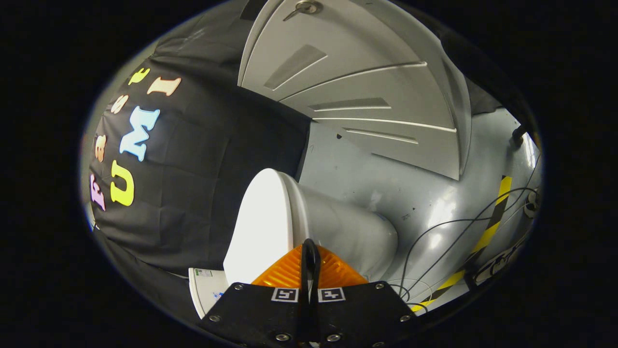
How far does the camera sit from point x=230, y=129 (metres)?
It's roughly 0.838m from the lens.

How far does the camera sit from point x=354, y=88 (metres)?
It's roughly 0.172m from the lens.

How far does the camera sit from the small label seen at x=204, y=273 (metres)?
It's roughly 0.341m from the lens.

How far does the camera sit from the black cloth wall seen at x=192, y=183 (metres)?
It's roughly 0.743m from the lens.

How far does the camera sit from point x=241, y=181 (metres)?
It's roughly 0.913m from the lens.

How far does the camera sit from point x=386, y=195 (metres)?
It's roughly 0.469m from the lens.

